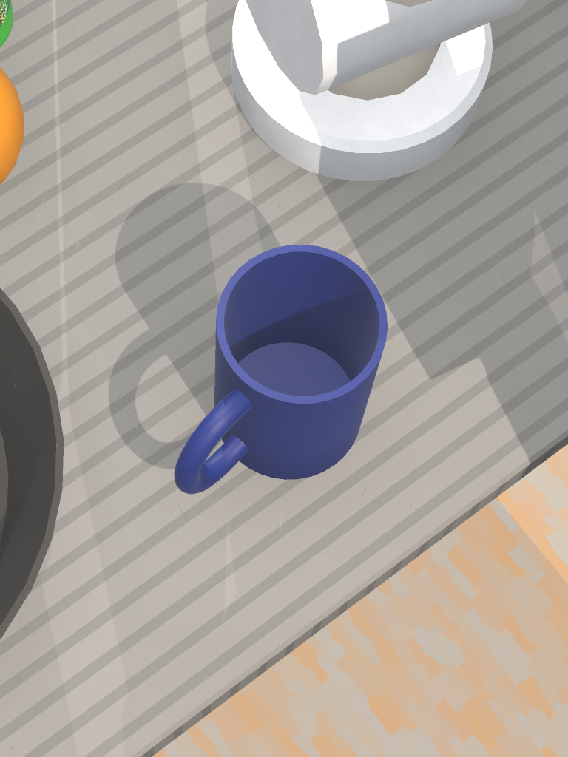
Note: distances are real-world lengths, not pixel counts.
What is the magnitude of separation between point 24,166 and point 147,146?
0.058m

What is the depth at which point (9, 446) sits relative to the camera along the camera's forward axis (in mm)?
664

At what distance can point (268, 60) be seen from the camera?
705 mm

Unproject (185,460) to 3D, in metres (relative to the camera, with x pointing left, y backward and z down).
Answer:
(0.038, -0.597, 0.032)

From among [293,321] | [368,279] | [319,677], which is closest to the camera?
[368,279]

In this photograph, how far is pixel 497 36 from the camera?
0.756m

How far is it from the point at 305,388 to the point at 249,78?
0.470ft

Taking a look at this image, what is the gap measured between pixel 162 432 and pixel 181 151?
0.454 feet

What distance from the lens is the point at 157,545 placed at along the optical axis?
66.1cm

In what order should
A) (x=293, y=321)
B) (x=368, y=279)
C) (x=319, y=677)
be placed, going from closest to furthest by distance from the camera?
(x=368, y=279) → (x=293, y=321) → (x=319, y=677)

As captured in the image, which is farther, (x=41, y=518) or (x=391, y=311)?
(x=391, y=311)

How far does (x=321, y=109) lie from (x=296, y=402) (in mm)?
175

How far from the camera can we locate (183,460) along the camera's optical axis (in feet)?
1.960

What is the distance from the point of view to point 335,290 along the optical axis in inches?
24.67

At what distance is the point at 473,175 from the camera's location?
0.729 m

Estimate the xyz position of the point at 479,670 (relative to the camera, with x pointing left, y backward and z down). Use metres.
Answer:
(-0.170, -1.352, 0.253)

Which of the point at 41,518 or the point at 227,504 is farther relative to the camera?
the point at 227,504

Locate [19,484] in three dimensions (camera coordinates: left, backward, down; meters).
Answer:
(0.111, -0.653, 0.044)

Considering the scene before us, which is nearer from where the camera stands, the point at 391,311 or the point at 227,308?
the point at 227,308

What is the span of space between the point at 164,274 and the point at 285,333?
6.6cm

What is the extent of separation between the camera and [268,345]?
0.691 m

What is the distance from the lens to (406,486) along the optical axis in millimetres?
676

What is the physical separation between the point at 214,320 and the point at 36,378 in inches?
3.70
